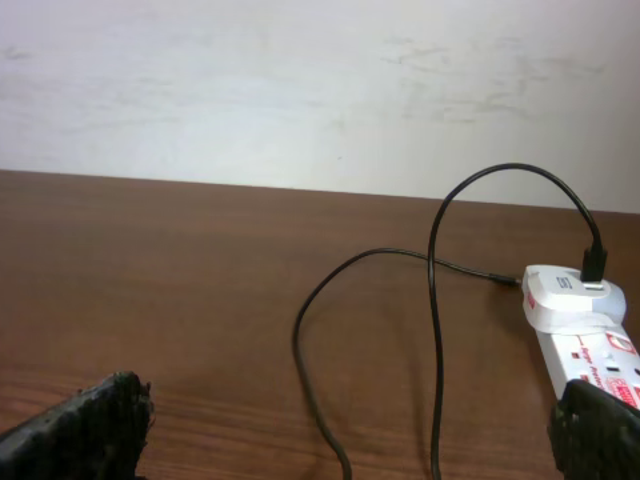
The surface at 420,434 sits 11.1 inches from the camera.
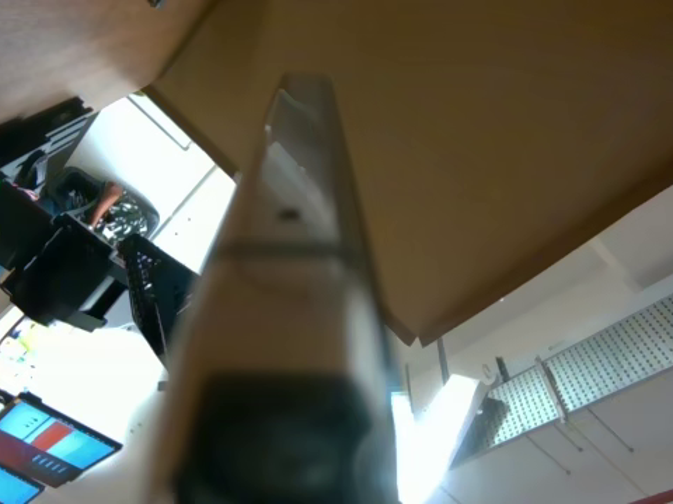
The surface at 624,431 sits 96.5 inches from the camera.
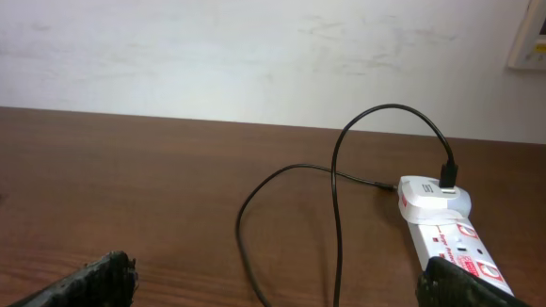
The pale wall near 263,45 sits 22.1 inches from the camera.
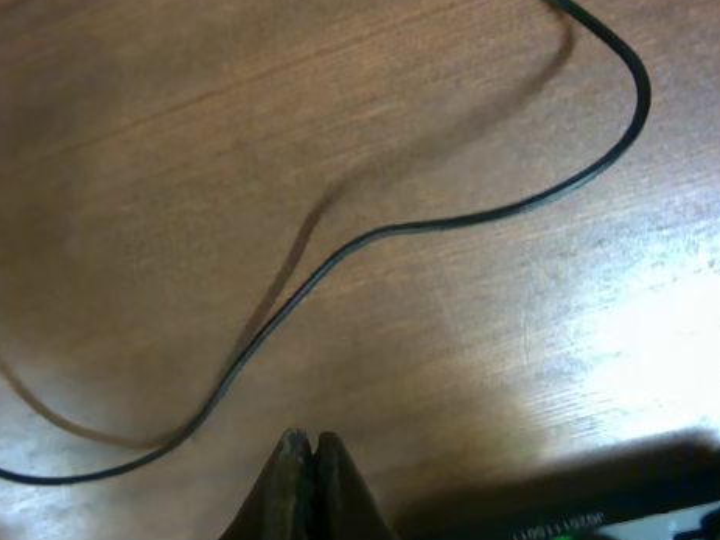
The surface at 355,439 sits 10.6 inches from the camera.
